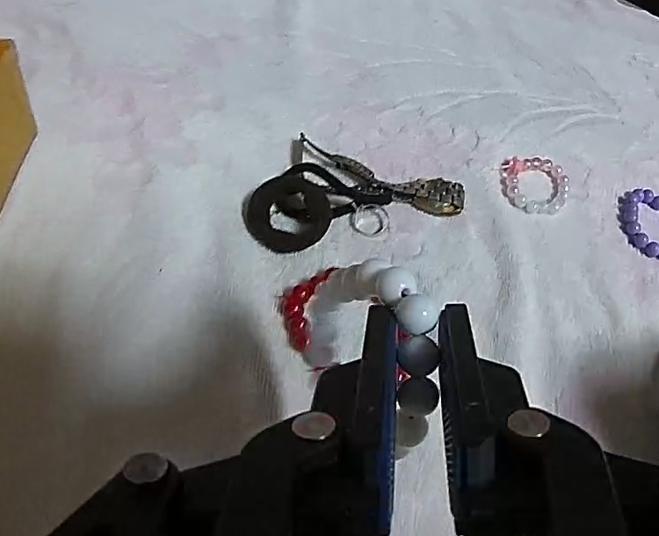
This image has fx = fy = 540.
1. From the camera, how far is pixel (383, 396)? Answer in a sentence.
In this image, the depth of pixel (383, 396) is roughly 8.8 centimetres.
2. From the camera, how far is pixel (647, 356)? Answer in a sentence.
In this image, the depth of pixel (647, 356) is roughly 24.4 centimetres.
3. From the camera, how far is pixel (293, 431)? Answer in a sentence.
In this image, the depth of pixel (293, 431) is roughly 8.1 centimetres.
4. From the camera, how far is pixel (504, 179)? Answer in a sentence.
In this image, the depth of pixel (504, 179) is roughly 31.3 centimetres.
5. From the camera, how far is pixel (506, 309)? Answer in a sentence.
In this image, the depth of pixel (506, 309) is roughly 25.6 centimetres.
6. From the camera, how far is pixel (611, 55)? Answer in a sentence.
In this image, the depth of pixel (611, 55) is roughly 47.5 centimetres.
